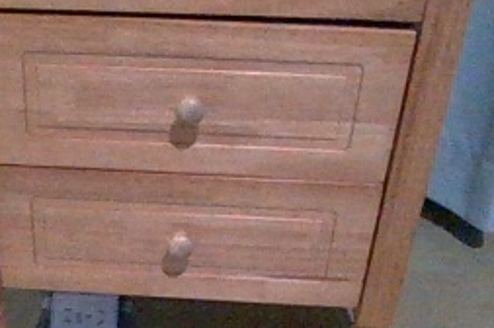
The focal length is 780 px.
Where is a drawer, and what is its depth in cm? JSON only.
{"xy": [88, 92], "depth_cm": 67.4}
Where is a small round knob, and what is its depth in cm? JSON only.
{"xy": [188, 112], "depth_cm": 66.8}
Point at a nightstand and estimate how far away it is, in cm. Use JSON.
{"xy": [198, 59], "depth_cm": 65.3}
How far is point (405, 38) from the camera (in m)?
0.631
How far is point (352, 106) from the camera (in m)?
0.666
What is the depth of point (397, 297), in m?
0.761
